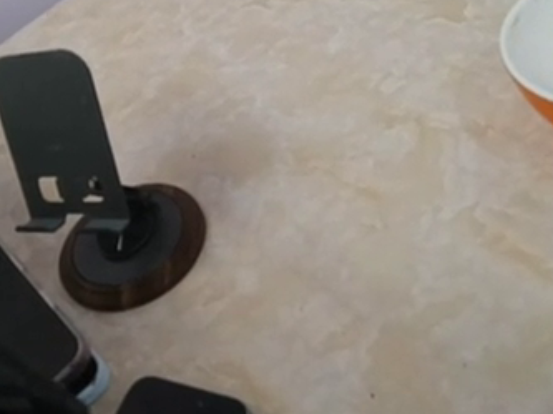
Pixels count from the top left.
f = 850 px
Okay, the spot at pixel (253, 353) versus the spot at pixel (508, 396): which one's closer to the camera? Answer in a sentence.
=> The spot at pixel (508, 396) sits closer.
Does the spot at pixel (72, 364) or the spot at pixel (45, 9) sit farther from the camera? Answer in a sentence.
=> The spot at pixel (45, 9) is further.
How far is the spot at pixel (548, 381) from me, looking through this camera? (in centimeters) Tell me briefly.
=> Somewhere near 37.0 cm.
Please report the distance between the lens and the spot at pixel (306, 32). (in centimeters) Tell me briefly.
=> 59.5 cm from the camera.
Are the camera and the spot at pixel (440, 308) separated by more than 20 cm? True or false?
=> true
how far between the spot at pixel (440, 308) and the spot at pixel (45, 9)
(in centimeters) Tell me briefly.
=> ~54.4 cm
